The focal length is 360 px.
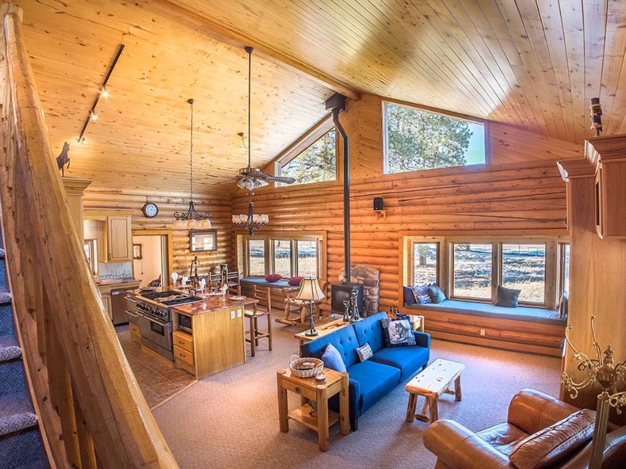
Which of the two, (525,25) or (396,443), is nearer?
(525,25)

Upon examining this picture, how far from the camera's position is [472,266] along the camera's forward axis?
6.59 metres

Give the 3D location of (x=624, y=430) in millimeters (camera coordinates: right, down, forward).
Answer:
(2166, 1362, 2310)

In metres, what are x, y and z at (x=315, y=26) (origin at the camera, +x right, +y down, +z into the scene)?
(0.05, -2.35, 4.06)

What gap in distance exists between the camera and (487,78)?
3.50 meters

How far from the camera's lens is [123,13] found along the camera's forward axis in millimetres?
4652

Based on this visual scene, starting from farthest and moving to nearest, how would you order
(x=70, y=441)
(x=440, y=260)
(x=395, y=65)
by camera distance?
(x=440, y=260) → (x=395, y=65) → (x=70, y=441)

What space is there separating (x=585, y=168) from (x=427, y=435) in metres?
2.52

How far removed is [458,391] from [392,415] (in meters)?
0.91

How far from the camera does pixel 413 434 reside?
3.67m

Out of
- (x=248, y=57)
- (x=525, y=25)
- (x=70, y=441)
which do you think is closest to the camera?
(x=70, y=441)

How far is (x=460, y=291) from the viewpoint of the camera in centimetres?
675

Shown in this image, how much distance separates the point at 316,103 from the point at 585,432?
23.1 feet

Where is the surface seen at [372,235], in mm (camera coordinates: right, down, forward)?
(1314, 21, 7679)

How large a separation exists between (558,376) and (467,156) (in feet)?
12.6

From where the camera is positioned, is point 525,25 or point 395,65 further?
point 395,65

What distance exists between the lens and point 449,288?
6854mm

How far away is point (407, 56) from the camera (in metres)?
3.88

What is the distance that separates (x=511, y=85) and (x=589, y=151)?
55.2 inches

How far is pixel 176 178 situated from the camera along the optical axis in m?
8.97

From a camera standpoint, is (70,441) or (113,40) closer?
(70,441)

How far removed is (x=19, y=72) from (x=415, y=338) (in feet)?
16.5

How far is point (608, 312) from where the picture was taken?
266cm
